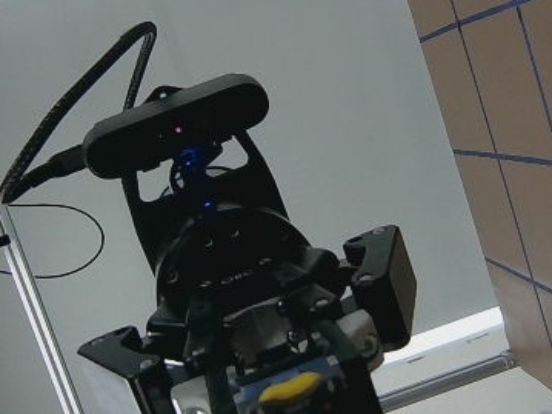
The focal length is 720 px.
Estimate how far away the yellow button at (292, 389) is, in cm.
18.5
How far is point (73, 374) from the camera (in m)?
1.578
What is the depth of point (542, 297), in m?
1.271
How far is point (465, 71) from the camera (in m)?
1.265
